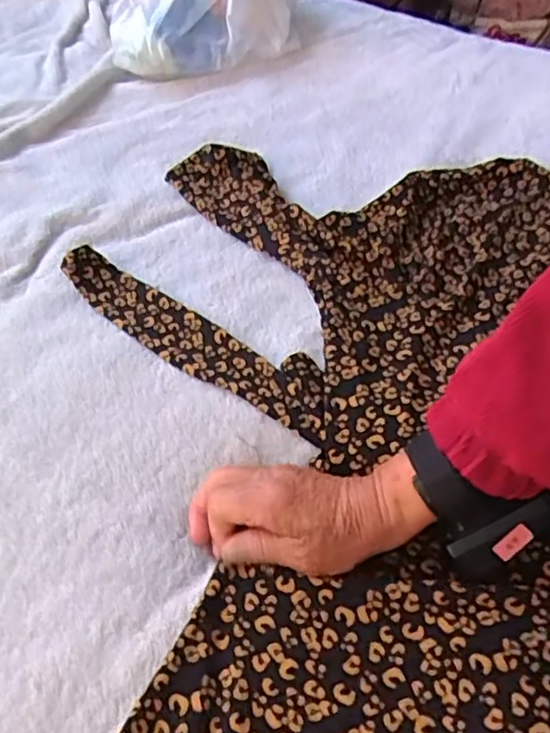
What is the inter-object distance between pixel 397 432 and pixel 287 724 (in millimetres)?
198

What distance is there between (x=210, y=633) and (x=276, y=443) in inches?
5.63

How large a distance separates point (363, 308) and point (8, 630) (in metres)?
0.352

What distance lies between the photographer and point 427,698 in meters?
0.373

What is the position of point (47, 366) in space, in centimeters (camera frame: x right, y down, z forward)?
(-19.0, 0.0, 53.6)

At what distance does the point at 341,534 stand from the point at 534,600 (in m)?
0.120

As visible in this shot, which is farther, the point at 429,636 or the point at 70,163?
the point at 70,163

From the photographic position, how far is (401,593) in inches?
15.91

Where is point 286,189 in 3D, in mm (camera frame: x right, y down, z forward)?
(12, -189, 684)

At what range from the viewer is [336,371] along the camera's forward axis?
1.662ft

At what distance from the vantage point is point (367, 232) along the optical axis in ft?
1.994

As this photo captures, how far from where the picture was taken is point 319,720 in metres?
0.368

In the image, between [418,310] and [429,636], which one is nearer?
[429,636]

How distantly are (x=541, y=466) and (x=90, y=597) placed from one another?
285 mm

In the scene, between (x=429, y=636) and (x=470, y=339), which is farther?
(x=470, y=339)

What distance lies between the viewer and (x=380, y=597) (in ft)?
1.330

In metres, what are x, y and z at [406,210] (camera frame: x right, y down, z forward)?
(0.126, -0.151, 0.621)

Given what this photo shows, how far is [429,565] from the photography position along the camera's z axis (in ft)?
1.394

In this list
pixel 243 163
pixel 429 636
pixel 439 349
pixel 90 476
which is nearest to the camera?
pixel 429 636

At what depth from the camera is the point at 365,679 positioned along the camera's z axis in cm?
38.2

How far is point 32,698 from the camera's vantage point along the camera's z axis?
1.260ft

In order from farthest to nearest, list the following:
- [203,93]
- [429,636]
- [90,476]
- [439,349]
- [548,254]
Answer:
[203,93], [548,254], [439,349], [90,476], [429,636]

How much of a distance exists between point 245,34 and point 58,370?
1.773 feet
